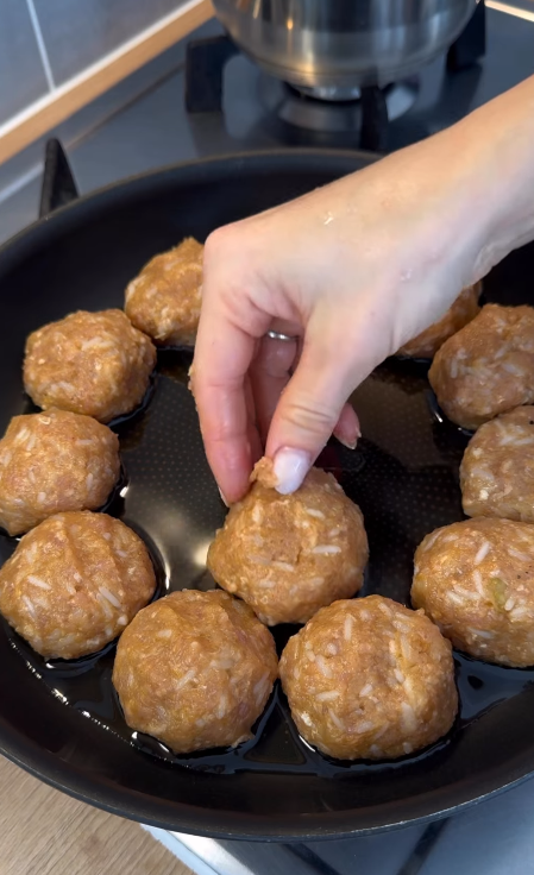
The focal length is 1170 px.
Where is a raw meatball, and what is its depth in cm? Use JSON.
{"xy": [370, 679], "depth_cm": 36.4}
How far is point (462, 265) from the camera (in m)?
0.349
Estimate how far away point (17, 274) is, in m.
0.466
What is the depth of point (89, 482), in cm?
42.5
